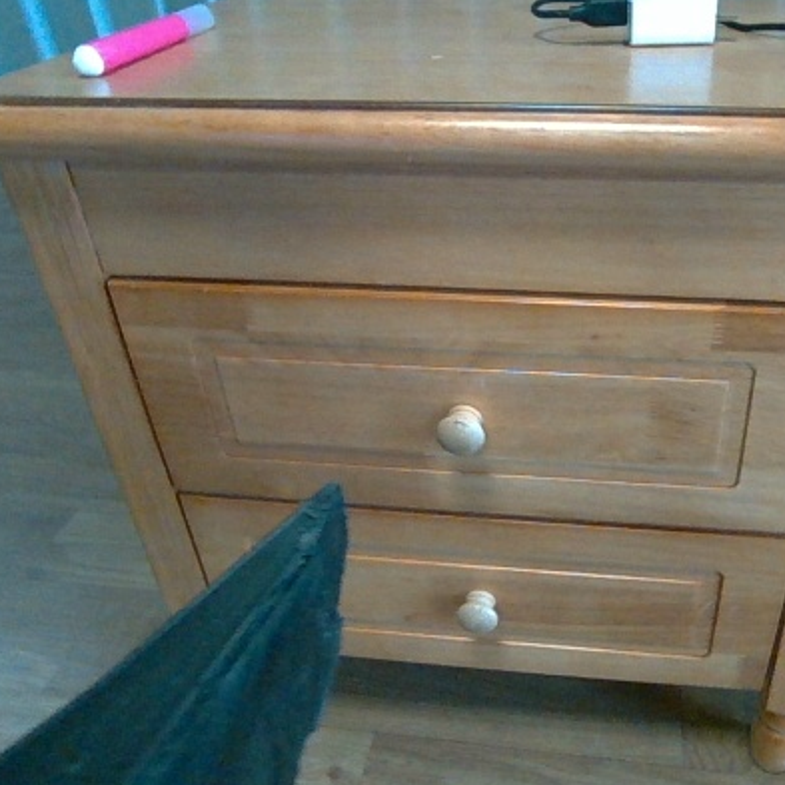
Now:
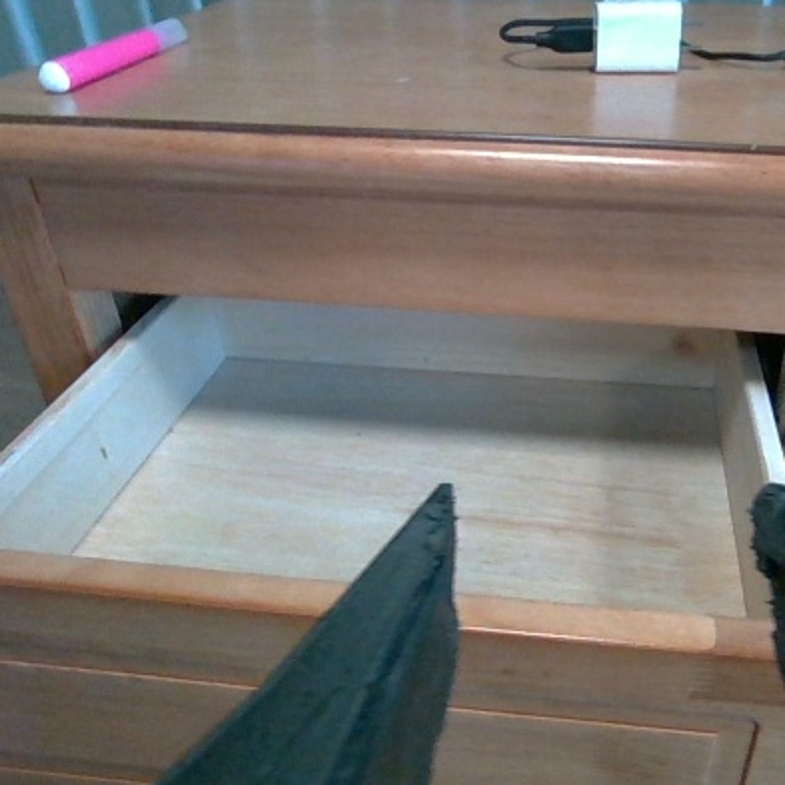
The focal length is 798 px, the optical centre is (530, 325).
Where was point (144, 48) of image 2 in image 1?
[175, 33]
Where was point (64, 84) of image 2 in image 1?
[99, 68]
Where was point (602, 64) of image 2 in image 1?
[636, 37]
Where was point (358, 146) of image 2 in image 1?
[398, 120]
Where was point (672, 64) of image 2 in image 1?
[708, 36]
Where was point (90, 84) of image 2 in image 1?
[123, 68]
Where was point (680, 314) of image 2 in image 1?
[725, 286]
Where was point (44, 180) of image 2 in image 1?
[81, 163]
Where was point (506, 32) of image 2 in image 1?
[538, 8]
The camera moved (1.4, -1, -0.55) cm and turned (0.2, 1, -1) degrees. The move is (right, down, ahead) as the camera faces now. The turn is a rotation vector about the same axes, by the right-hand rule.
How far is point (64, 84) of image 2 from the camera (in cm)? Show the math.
Same point in image 1: (99, 68)
Lens distortion: small
Without the rotation = (99, 68) rotated by (-0.2, -1, 1) degrees = (86, 61)
Shift in y = 61 - 84 = -23 px
Pixels from centre = 61 - 325 = -264 px
Depth = (focal length * move down - pixels from centre * move ahead) / shift = (798 * (-1) - (-264) * (-0.55)) / (-23) = (-798 - 145.2) / (-23) = -943.2 / (-23) = 41.0 cm
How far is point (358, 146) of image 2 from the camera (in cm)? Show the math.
Same point in image 1: (398, 120)
Lens distortion: small
Without the rotation = (398, 120) rotated by (-0.2, -1, 1) degrees = (387, 120)
Shift in x = 387 - 358 = 29 px
Pixels from centre = 387 - 530 = -143 px
Depth = (focal length * move right - pixels from centre * move ahead) / shift = (798 * 1.4 - (-143) * (-0.55)) / 29 = (1117.2 - 78.65) / 29 = 1038.55 / 29 = 35.8 cm
